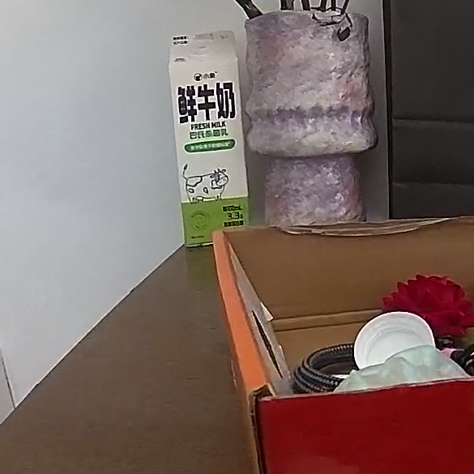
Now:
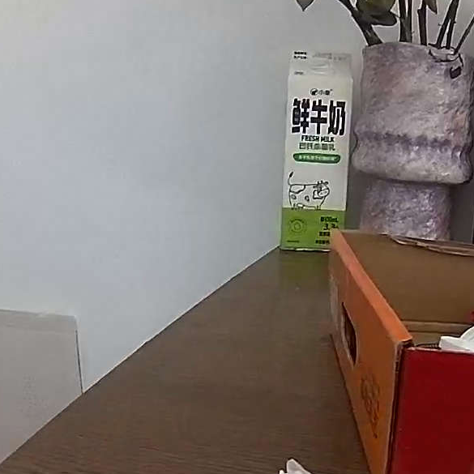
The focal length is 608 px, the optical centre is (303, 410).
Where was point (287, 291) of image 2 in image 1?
[188, 297]
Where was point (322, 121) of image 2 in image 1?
[211, 107]
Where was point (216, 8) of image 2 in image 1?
[92, 4]
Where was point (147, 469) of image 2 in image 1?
out of view
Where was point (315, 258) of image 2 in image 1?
hidden
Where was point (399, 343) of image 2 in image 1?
[250, 394]
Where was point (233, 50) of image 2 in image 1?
[114, 45]
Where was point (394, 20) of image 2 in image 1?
out of view
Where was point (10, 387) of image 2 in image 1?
out of view
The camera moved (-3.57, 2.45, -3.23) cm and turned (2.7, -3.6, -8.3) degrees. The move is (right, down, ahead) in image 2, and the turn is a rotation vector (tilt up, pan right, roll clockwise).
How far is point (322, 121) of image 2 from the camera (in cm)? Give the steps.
Same point in image 1: (211, 107)
Lens distortion: too large to triangulate
Depth ≈ 60.9 cm
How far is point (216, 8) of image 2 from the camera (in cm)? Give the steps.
Same point in image 1: (92, 4)
Lens distortion: too large to triangulate
Depth ≈ 65.6 cm
